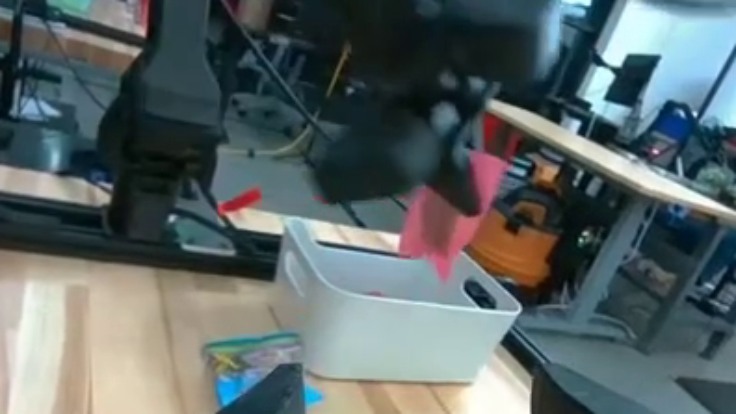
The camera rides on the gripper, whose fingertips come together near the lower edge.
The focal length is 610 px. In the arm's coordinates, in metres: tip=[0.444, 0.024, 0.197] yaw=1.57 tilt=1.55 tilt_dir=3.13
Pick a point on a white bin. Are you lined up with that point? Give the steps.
White bin: at (381, 316)
Going straight down, the gripper lands: below the image
Error right in the image ≈ 0.032 m
Error up in the image ≈ 0.329 m
Image right, in the arm's axes = (cos(yaw), sin(yaw)) = (cos(1.57), sin(1.57)) = (0.001, 1.000)
Image up, in the arm's axes = (-sin(yaw), cos(yaw)) = (-1.000, 0.001)
Move = error right * image right + error up * image up = 0.032 * (0.001, 1.000) + 0.329 * (-1.000, 0.001) = (-0.329, 0.032) m
New position = tip + move = (0.444, 0.024) + (-0.329, 0.032) = (0.115, 0.056) m
Length of the move = sqrt((-0.329)^2 + 0.032^2) = 0.331 m
Lined up (within 0.02 m)? 0.331 >= 0.02, so no
